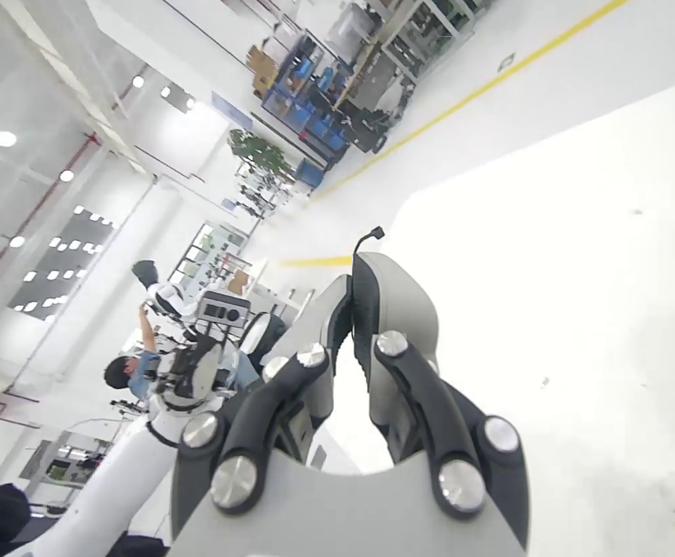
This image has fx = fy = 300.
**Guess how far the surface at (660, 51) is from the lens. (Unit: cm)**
111.8 cm

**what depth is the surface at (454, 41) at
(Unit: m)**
3.326 m

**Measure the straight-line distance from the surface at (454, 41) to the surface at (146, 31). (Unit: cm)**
412.9 cm

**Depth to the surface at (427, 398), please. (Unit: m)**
0.072 m

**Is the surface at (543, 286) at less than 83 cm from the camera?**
Yes

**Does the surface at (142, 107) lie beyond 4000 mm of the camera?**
Yes

